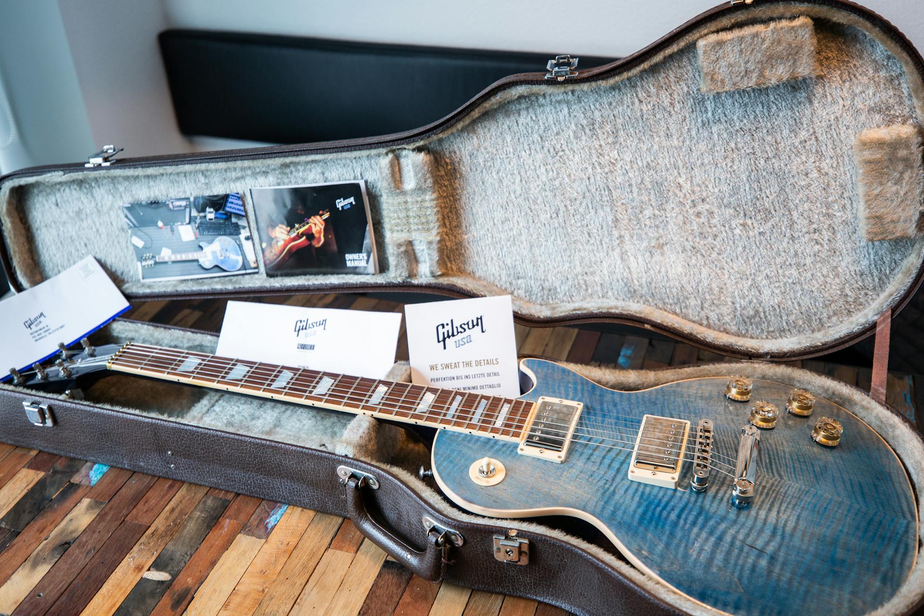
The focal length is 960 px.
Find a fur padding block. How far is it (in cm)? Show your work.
Pixel: (410, 213)
Opposite edges: (404, 149), (417, 277)
Size in pixels = √((417 − 404)² + (277 − 149)²) = 129 px
True size ≈ 15.3 cm
Depth = focal length × true size ÷ size in pixels = 960 × 15.3 ÷ 129 = 113.9 cm
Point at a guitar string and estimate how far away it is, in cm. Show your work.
Pixel: (360, 404)
Opposite edges: (125, 357), (730, 459)
Size in pixels = √((730 − 125)² + (459 − 357)²) = 614 px
True size ≈ 73.5 cm
Depth = focal length × true size ÷ size in pixels = 960 × 73.5 ÷ 614 = 114.9 cm
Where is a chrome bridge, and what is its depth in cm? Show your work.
Pixel: (701, 456)
Opposite edges: (699, 491), (705, 419)
Size in pixels = √((705 − 699)² + (491 − 419)²) = 72 px
True size ≈ 7.2 cm
Depth = focal length × true size ÷ size in pixels = 960 × 7.2 ÷ 72 = 96.0 cm
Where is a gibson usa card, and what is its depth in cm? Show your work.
Pixel: (311, 337)
Opposite edges: (222, 330), (395, 346)
Size in pixels = √((395 − 222)² + (346 − 330)²) = 174 px
True size ≈ 20.9 cm
Depth = focal length × true size ÷ size in pixels = 960 × 20.9 ÷ 174 = 115.3 cm
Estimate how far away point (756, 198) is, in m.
1.040
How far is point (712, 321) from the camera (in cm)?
109.9
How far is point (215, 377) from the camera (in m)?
1.113
